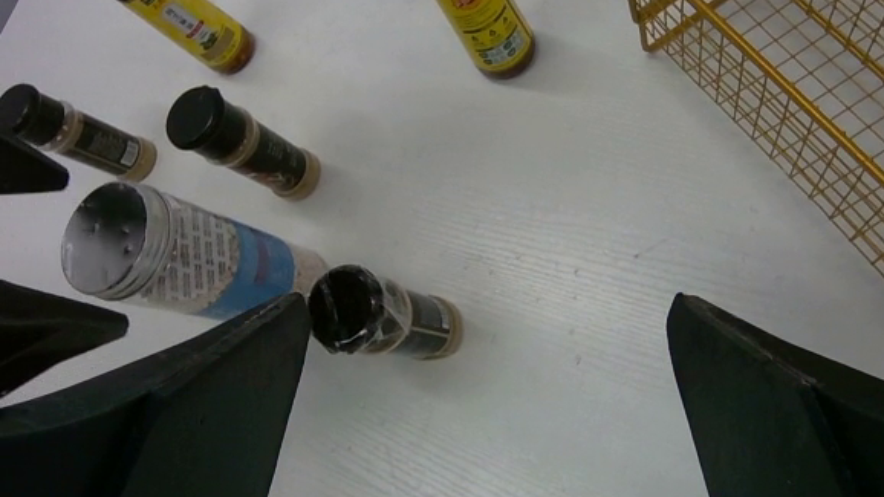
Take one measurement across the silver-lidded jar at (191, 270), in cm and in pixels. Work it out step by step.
True size: about 5.3 cm
Opposite edges: (184, 313), (202, 210)
Size in pixels = sqrt((202 - 184)^2 + (313 - 210)^2) = 105 px
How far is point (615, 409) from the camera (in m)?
0.324
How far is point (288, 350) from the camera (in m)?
0.137
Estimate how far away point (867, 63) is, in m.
0.324
